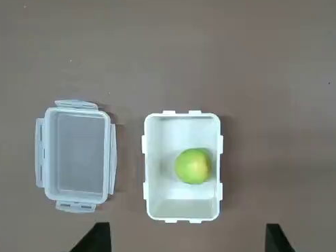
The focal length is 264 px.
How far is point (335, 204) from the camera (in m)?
0.635
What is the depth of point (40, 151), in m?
0.636
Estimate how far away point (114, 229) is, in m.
0.660
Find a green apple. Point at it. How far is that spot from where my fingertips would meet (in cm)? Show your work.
Where the fingertips would meet: at (189, 227), depth ≈ 15.6 cm
Green apple: at (193, 165), depth ≈ 56.0 cm
Forward = object depth − fingertip depth = 56.0 − 15.6 = 40.4 cm
Right of the fingertips ≈ -1.4 cm
Down from the fingertips ≈ -0.2 cm
Distance = √(forward² + right² + down²) = √(40.4² + (-1.4)² + (-0.2)²) = 40.4 cm
